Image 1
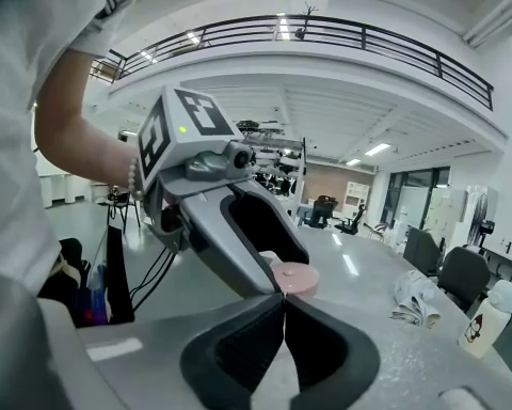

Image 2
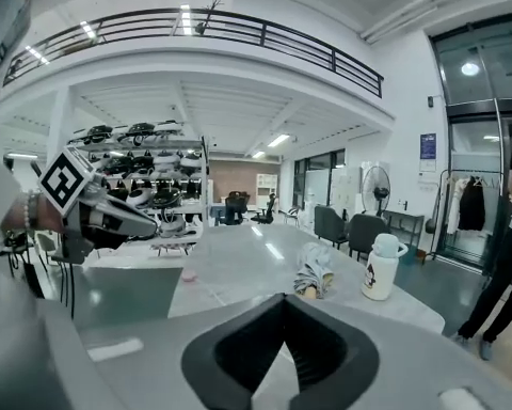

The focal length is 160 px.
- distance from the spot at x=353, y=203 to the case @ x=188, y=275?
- The distance from the spot at x=353, y=203 to the case @ x=188, y=275 is 3.36m.
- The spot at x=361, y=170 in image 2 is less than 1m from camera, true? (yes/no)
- No.
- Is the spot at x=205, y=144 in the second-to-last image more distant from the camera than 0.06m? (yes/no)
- Yes.
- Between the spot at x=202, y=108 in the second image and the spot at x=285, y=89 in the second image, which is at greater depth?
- Of the pair the spot at x=202, y=108 in the second image and the spot at x=285, y=89 in the second image, the one farther out is the spot at x=202, y=108 in the second image.
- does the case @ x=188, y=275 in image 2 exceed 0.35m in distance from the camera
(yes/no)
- Yes.
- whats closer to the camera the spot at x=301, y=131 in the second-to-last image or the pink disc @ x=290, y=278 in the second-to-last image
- Between the spot at x=301, y=131 in the second-to-last image and the pink disc @ x=290, y=278 in the second-to-last image, the one more in the foreground is the pink disc @ x=290, y=278 in the second-to-last image.
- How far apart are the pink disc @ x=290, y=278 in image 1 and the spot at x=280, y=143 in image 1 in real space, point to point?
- The real-world distance between the pink disc @ x=290, y=278 in image 1 and the spot at x=280, y=143 in image 1 is approximately 2.17m.
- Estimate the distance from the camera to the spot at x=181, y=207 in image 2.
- Looking through the camera, the spot at x=181, y=207 in image 2 is about 2.00m away.
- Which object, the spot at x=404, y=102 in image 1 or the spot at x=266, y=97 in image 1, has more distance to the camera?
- Seen from the camera, of the spot at x=404, y=102 in image 1 and the spot at x=266, y=97 in image 1 the further one is the spot at x=266, y=97 in image 1.
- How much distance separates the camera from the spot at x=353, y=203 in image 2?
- The camera sees the spot at x=353, y=203 in image 2 at a depth of 2.96m.
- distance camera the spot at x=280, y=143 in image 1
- The z-distance from the camera to the spot at x=280, y=143 in image 1 is 2.08m.
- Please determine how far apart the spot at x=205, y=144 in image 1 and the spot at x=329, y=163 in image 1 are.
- Measured in 3D, the distance from the spot at x=205, y=144 in image 1 to the spot at x=329, y=163 in image 1 is 5.83m.
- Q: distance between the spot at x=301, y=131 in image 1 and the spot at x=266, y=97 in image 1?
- The estimated distance from the spot at x=266, y=97 in image 1 to the spot at x=301, y=131 in image 1 is 1.72m.
